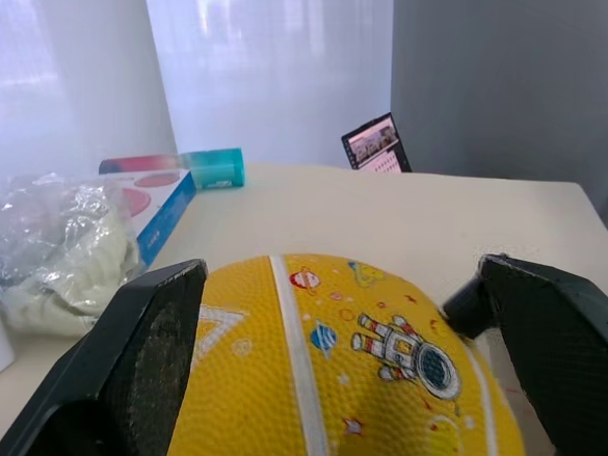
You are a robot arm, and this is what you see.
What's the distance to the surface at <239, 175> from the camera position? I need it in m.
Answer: It's about 0.657 m away.
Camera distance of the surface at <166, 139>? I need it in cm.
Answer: Roughly 97.9 cm.
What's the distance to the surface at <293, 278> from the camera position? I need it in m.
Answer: Somewhere near 0.159 m.
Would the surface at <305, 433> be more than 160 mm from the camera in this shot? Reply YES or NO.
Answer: NO.
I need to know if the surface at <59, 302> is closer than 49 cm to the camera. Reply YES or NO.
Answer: YES.
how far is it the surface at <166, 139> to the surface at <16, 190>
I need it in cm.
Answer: Best guess: 63.8 cm.
